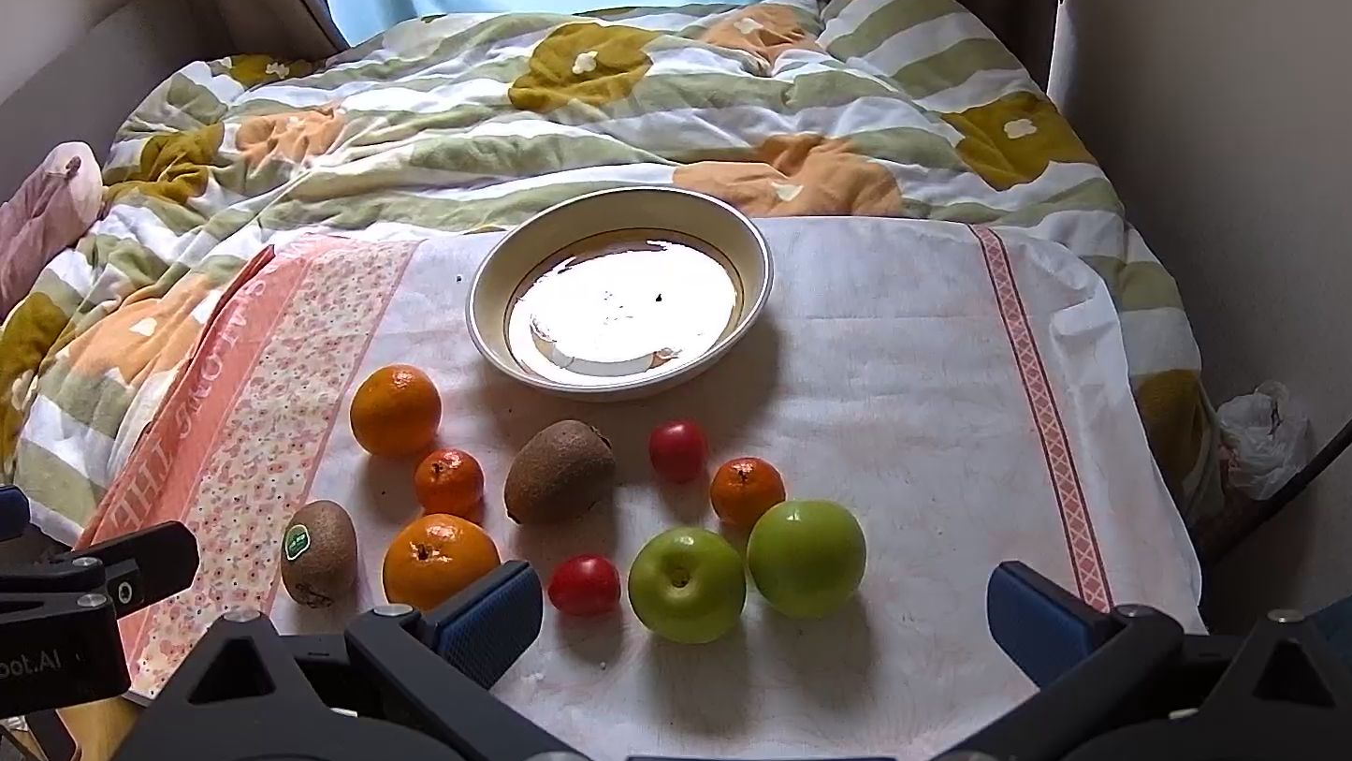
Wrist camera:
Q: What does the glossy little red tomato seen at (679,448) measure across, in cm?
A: 3 cm.
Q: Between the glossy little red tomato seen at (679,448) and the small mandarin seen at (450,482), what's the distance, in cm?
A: 13 cm.
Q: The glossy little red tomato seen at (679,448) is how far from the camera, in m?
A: 0.37 m.
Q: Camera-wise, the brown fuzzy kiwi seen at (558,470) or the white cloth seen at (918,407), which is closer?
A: The brown fuzzy kiwi.
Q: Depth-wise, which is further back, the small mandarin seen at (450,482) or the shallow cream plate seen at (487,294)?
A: The shallow cream plate.
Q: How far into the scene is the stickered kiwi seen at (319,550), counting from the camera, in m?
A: 0.31 m.
